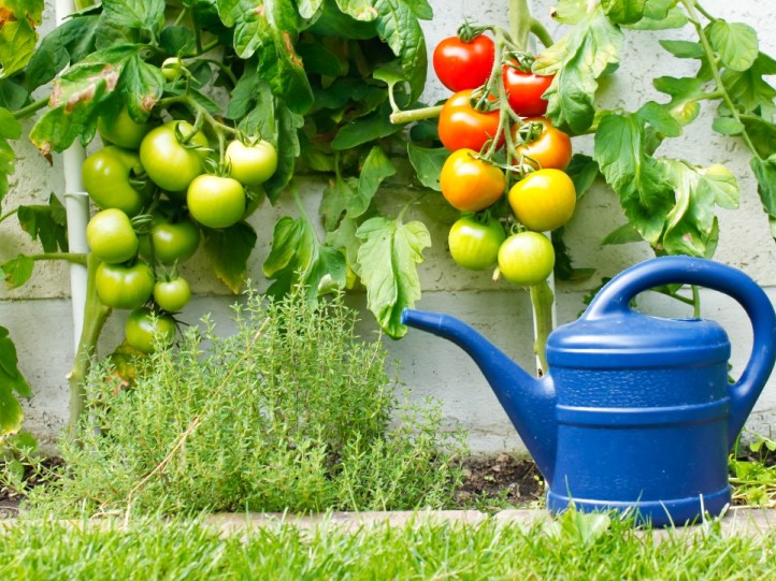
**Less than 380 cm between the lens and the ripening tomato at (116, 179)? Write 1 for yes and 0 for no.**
1

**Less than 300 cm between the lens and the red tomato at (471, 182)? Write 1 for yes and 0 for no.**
1

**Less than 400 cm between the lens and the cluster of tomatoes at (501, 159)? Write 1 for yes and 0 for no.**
1

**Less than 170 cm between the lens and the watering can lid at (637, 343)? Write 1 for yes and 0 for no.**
1

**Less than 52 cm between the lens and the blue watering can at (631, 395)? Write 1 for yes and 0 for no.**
0

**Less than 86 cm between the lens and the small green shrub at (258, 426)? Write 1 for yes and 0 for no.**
0

